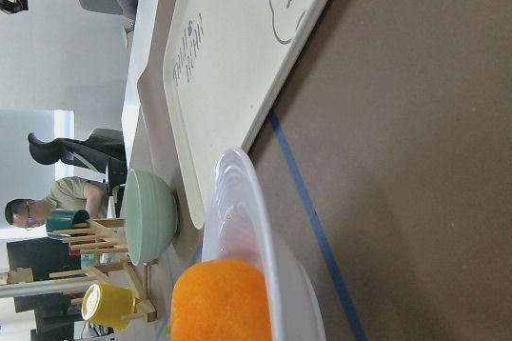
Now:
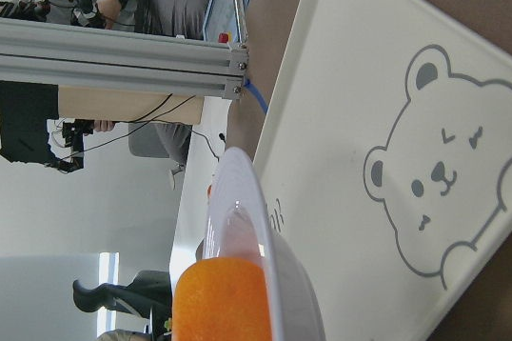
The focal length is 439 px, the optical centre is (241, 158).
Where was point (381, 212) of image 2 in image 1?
[265, 1]
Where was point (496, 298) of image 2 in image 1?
[323, 46]
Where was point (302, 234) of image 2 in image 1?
[214, 39]
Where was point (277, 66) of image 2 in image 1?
out of view
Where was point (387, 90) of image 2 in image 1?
out of view
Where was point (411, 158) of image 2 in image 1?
out of view
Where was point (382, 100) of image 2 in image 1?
out of view
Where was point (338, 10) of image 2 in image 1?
out of view
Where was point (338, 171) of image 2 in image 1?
out of view
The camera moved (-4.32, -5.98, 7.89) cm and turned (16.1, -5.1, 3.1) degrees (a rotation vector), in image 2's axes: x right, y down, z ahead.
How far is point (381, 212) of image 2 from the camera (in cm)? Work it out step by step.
Same point in image 1: (265, 1)
Lens distortion: small
Corrected for the turn = (265, 1) rotated by (-16.1, 5.1, -3.1) degrees = (297, 128)
Parallax in x = 297 − 381 = -84 px
Pixels from centre = 297 − 241 = 56 px
Depth = (focal length × move right − pixels from centre × move ahead) ÷ parallax = (439 × (-4.32) − 56 × 7.89) ÷ (-84) = (-1896.48 − 441.84) ÷ (-84) = -2338.32 ÷ (-84) = 27.8 cm
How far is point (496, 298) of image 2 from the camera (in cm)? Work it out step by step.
Same point in image 1: (323, 46)
Lens distortion: small
Corrected for the turn = (323, 46) rotated by (-16.1, 5.1, -3.1) degrees = (358, 166)
Parallax in x = 358 − 496 = -138 px
Pixels from centre = 358 − 241 = 117 px
Depth = (focal length × move right − pixels from centre × move ahead) ÷ parallax = (439 × (-4.32) − 117 × 7.89) ÷ (-138) = (-1896.48 − 923.13) ÷ (-138) = -2819.61 ÷ (-138) = 20.4 cm
